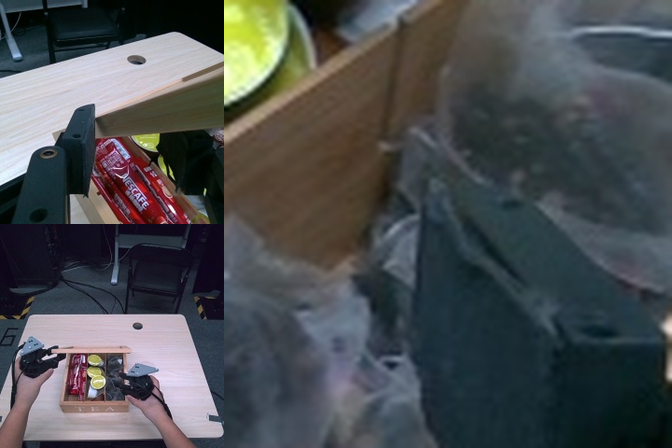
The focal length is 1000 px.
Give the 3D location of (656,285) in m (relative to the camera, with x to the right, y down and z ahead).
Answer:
(0.030, 0.009, 0.166)

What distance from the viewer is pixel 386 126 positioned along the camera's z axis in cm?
20.1

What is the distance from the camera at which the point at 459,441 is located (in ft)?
0.30

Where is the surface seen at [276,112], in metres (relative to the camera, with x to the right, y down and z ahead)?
(-0.028, -0.019, 0.165)

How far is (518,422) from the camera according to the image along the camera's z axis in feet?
0.27

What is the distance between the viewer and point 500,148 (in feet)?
0.59

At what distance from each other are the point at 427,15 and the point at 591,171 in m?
0.04

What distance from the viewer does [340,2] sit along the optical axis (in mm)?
215

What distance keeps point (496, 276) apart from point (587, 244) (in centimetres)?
8.9

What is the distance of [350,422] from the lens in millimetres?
157

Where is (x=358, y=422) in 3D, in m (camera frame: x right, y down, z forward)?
(-0.014, 0.031, 0.157)

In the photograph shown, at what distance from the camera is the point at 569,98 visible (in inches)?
7.11

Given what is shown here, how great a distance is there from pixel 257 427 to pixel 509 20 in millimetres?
82

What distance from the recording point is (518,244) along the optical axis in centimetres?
8.8

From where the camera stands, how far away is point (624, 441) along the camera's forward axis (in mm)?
78
